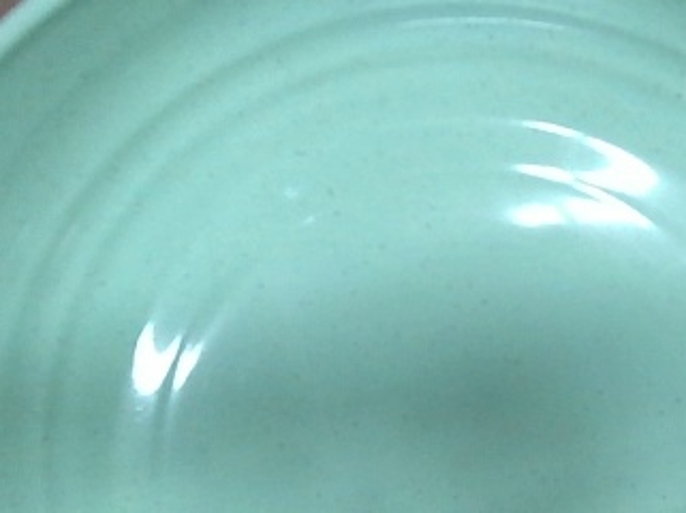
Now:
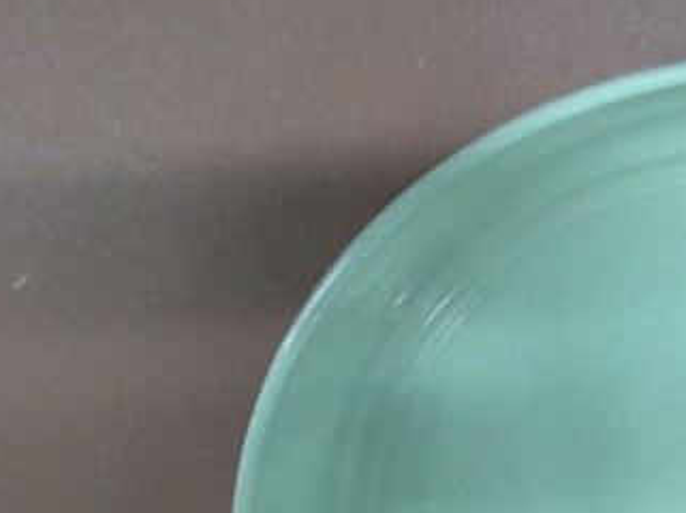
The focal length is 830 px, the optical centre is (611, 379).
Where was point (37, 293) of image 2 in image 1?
out of view
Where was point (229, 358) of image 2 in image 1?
out of view
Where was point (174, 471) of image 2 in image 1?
out of view
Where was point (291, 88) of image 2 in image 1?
out of view
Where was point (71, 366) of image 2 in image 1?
out of view
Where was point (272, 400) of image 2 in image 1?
out of view
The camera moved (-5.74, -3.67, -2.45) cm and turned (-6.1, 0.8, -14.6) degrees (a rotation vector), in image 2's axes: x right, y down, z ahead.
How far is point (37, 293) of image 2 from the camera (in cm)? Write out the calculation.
Match in image 1: out of view, so can't triangulate
Estimated depth ≈ 17.0 cm
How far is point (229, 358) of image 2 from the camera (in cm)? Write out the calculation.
Match in image 1: out of view, so can't triangulate
Estimated depth ≈ 17.3 cm
